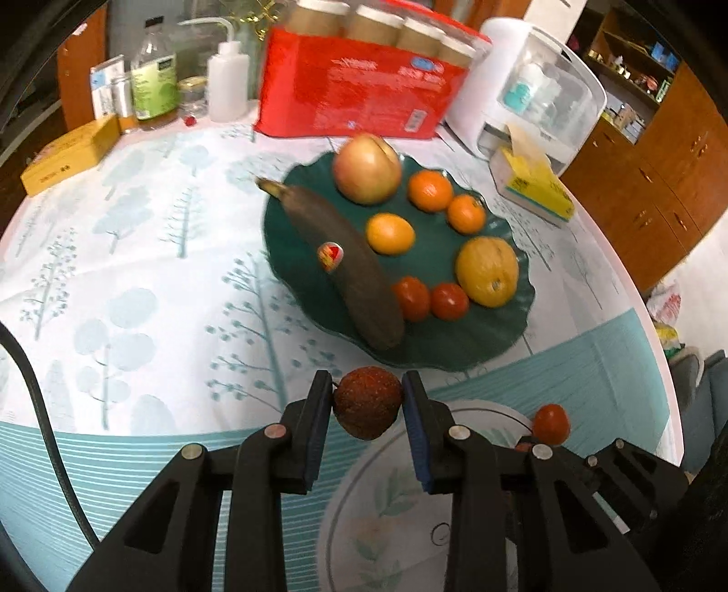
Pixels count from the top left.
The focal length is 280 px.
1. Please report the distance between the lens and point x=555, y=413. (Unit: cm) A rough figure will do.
16 cm.
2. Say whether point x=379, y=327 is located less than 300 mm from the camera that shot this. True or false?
True.
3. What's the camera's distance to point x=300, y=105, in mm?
259 mm.
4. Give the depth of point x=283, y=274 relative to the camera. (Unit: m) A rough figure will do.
0.17 m.
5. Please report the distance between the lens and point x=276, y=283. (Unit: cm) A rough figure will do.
19 cm.
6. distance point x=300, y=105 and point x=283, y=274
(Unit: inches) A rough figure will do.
9 in.
